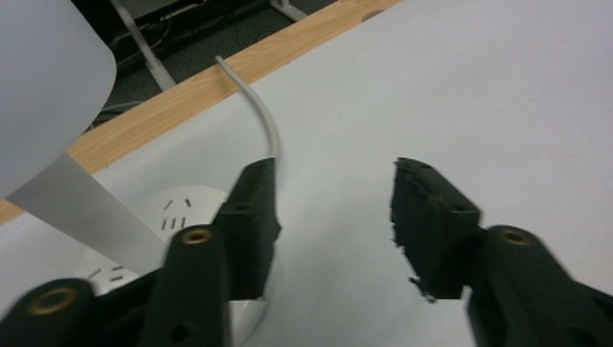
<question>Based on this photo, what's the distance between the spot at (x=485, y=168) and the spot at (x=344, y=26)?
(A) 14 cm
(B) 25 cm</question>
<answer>B</answer>
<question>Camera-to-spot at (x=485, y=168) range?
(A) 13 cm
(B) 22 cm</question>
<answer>B</answer>
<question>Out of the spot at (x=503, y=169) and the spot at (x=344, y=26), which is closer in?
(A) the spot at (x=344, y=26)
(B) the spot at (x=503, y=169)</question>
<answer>B</answer>
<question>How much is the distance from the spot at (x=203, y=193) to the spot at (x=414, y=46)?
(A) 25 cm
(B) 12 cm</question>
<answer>A</answer>
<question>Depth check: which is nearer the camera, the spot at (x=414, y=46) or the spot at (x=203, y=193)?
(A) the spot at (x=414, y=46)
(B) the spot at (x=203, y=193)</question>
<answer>B</answer>
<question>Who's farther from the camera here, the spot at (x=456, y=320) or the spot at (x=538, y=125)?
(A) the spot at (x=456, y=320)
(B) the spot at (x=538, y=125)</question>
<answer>B</answer>
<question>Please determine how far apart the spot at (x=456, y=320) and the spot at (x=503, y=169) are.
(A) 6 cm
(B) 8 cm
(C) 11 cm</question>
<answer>C</answer>
